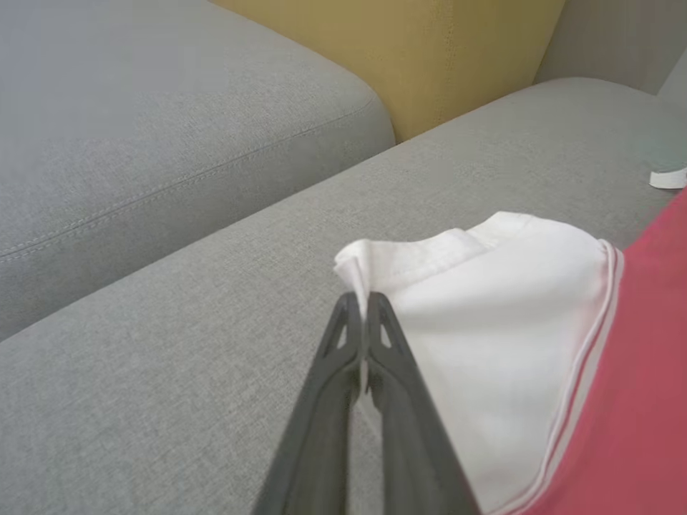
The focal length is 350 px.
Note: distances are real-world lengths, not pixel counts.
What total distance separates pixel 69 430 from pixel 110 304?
8.4cm

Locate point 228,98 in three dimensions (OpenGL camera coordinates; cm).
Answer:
(-13.7, 19.1, -43.3)

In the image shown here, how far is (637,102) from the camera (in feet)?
1.457

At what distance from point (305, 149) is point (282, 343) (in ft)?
1.000

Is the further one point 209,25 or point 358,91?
point 209,25

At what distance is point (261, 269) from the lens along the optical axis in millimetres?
238

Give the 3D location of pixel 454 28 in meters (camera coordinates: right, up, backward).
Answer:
(0.144, 0.299, -0.454)

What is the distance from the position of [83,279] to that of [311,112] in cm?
31.1

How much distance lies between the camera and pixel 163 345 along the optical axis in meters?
0.200

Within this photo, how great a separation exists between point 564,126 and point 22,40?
30.52 inches

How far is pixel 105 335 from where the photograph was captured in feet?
0.690

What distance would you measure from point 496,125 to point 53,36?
0.669 metres

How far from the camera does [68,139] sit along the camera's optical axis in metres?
0.368

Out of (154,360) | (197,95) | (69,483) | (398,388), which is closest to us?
(398,388)

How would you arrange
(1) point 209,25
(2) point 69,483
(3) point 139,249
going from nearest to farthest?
1. (2) point 69,483
2. (3) point 139,249
3. (1) point 209,25

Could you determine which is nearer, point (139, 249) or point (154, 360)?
point (154, 360)

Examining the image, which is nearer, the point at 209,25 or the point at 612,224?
the point at 612,224

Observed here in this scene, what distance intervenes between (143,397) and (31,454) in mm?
54

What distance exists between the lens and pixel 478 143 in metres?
0.353

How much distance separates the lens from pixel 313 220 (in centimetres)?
27.7

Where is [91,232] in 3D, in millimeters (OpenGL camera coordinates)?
(-232, 23, -331)

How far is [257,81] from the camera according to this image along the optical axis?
0.465 meters

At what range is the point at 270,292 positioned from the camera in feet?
0.726
